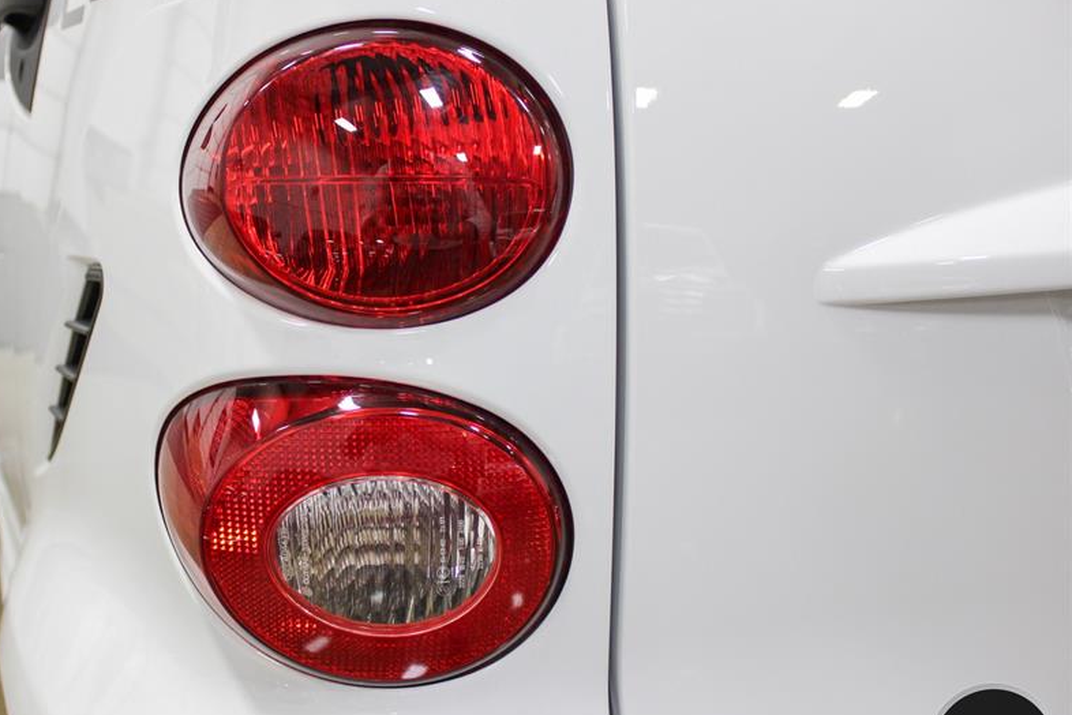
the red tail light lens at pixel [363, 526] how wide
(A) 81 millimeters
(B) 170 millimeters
B
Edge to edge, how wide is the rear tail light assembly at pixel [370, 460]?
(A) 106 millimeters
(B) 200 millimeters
B
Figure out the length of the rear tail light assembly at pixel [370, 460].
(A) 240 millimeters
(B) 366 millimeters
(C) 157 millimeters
B
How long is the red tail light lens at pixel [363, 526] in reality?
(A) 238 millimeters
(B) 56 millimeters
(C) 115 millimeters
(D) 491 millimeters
A
